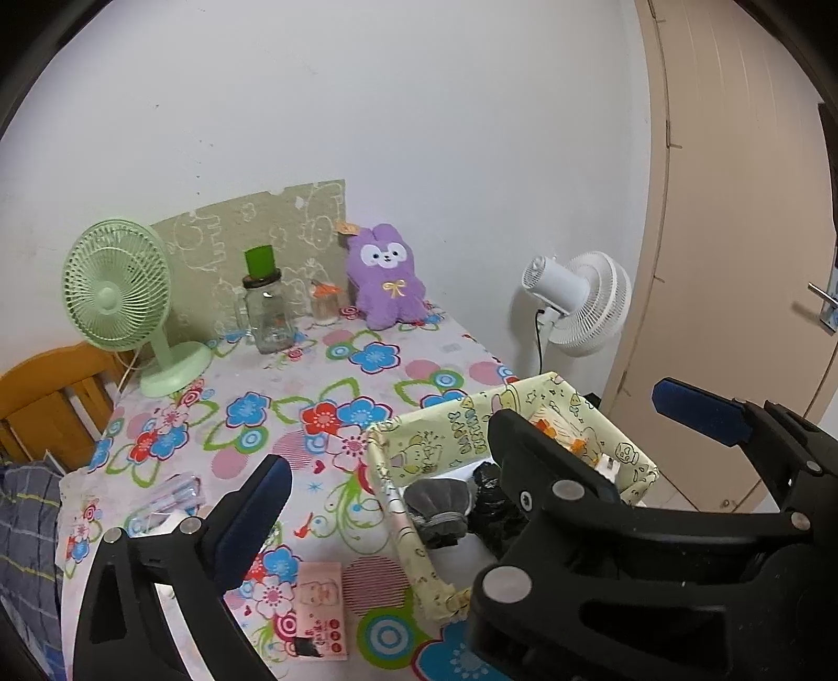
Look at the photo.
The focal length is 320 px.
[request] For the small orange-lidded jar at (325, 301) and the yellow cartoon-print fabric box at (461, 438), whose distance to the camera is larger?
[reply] small orange-lidded jar
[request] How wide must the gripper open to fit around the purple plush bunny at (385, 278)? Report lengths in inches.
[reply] 5.3
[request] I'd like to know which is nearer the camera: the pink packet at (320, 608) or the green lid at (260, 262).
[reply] pink packet
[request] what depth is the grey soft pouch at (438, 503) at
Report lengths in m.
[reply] 0.247
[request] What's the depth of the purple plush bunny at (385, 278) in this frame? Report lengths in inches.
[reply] 22.9
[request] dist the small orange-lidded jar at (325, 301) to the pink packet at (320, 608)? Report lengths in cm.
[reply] 52.5
